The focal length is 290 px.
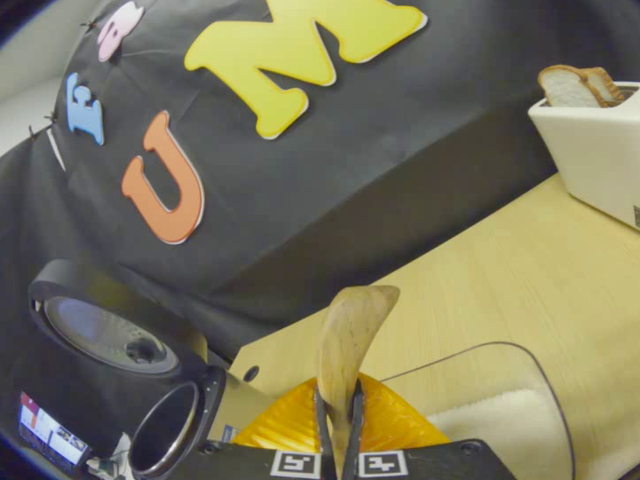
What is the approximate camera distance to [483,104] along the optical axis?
12.97 inches

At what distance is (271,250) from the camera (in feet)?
1.899

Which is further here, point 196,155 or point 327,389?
point 196,155

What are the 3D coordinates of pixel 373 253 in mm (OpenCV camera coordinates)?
(98, 26, 533)

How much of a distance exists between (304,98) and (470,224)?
357 millimetres

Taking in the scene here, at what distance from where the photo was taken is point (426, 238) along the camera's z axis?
1.598ft

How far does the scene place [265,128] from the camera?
17.71 inches

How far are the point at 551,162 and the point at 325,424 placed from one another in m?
0.504

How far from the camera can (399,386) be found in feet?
0.910

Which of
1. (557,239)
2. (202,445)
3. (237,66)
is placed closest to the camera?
(202,445)

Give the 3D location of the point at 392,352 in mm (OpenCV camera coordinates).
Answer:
(90, 158, 331)

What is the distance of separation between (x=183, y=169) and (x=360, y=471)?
614 mm

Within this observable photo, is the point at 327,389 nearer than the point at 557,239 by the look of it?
Yes

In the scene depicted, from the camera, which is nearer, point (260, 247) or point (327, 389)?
point (327, 389)

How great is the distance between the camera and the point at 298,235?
0.547m

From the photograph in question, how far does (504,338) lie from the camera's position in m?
0.236

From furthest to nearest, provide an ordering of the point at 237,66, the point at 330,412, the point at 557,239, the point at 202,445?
the point at 237,66, the point at 557,239, the point at 330,412, the point at 202,445

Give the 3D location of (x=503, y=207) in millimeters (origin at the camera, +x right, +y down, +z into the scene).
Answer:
(302, -71, 416)

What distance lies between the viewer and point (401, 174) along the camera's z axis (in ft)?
1.426

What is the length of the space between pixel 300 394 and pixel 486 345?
23.3 centimetres

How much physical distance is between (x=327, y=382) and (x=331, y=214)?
1.380ft

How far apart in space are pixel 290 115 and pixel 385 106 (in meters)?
0.148

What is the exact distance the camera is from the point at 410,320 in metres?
0.359
